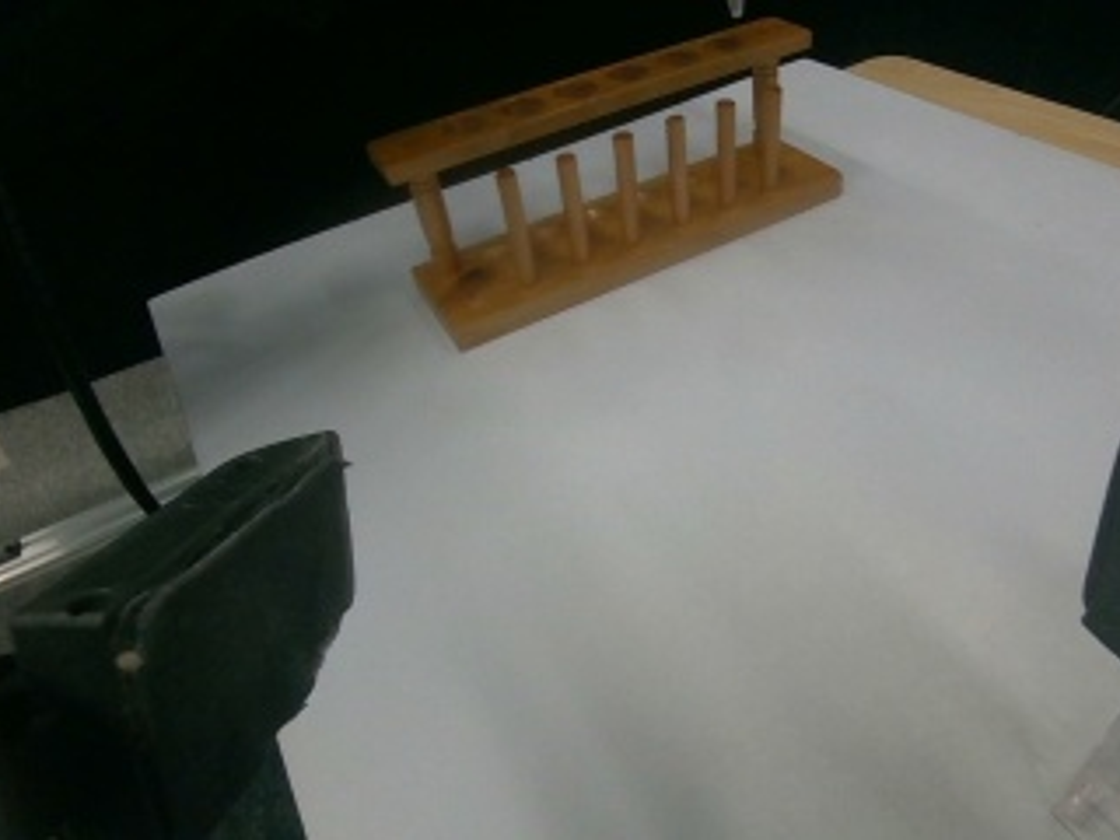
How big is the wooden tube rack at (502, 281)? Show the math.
Real span ≈ 20.1 cm
Edge pixels: (428, 241), (780, 124)
Span in pixels = sqrt((780 - 428)^2 + (241 - 124)^2) = 371 px
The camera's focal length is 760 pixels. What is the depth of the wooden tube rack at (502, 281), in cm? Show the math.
Depth = focal length * real span / span in pixels = 760 * 20.1 / 371 = 41.2 cm
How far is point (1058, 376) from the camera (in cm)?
31.9
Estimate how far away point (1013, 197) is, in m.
0.423
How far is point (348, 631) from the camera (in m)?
0.261
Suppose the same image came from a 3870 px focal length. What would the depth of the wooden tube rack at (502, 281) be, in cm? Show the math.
Depth = focal length * real span / span in pixels = 3870 * 20.1 / 371 = 209.7 cm
